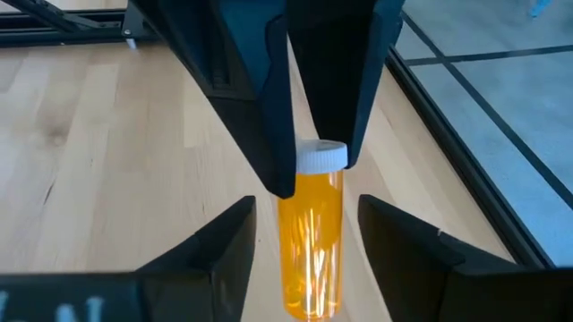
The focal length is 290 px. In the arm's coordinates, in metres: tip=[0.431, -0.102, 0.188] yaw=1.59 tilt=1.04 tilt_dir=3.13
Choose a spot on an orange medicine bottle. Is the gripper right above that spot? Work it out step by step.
Orange medicine bottle: pixel (311, 234)
Going straight down, the gripper lands at: (313, 206)
Error right in the picture ≈ -0.002 m
Error up in the picture ≈ -0.014 m
Picture right, in the arm's axes = (cos(yaw), sin(yaw)) = (cos(1.59), sin(1.59)) = (-0.019, 1.000)
Picture up, in the arm's axes = (-sin(yaw), cos(yaw)) = (-1.000, -0.019)
Move = error right * picture right + error up * picture up = -0.002 * (-0.019, 1.000) + (-0.014) * (-1.000, -0.019) = (0.014, -0.002) m
New position = tip + move = (0.431, -0.102) + (0.014, -0.002) = (0.445, -0.104) m
Length of the move = sqrt(0.014^2 + (-0.002)^2) = 0.014 m
Lined up (within 0.02 m)? 0.014 < 0.02, so yes
